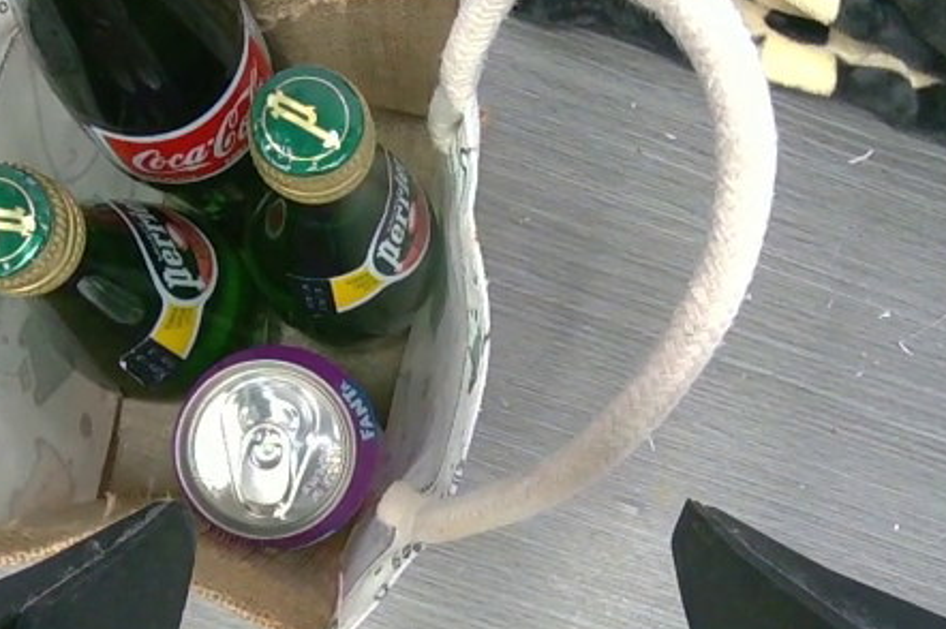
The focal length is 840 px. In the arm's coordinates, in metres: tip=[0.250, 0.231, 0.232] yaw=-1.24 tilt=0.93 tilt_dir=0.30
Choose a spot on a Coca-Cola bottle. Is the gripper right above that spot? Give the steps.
Coca-Cola bottle: at (146, 39)
Going straight down, the gripper lands at: (426, 512)
Error right in the image: about -0.064 m
Error up in the image: about 0.108 m
Image right, in the arm's axes = (cos(yaw), sin(yaw)) = (cos(-1.24), sin(-1.24)) = (0.325, -0.946)
Image up, in the arm's axes = (-sin(yaw), cos(yaw)) = (0.946, 0.325)
Move = error right * image right + error up * image up = -0.064 * (0.325, -0.946) + 0.108 * (0.946, 0.325) = (0.081, 0.096) m
New position = tip + move = (0.250, 0.231) + (0.081, 0.096) = (0.331, 0.327) m
Distance to move = sqrt(0.081^2 + 0.096^2) = 0.126 m
Lined up (within 0.02 m)? 0.126 >= 0.02, so no
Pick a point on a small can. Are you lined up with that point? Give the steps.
Small can: at (279, 433)
Going straight down, the gripper lands at: (426, 512)
Error right in the image: about -0.043 m
Error up in the image: about 0.020 m
Image right, in the arm's axes = (cos(yaw), sin(yaw)) = (cos(-1.24), sin(-1.24)) = (0.325, -0.946)
Image up, in the arm's axes = (-sin(yaw), cos(yaw)) = (0.946, 0.325)
Move = error right * image right + error up * image up = -0.043 * (0.325, -0.946) + 0.020 * (0.946, 0.325) = (0.005, 0.047) m
New position = tip + move = (0.250, 0.231) + (0.005, 0.047) = (0.255, 0.278) m
Distance to move = sqrt(0.005^2 + 0.047^2) = 0.047 m
Lined up (within 0.02 m)? 0.047 >= 0.02, so no
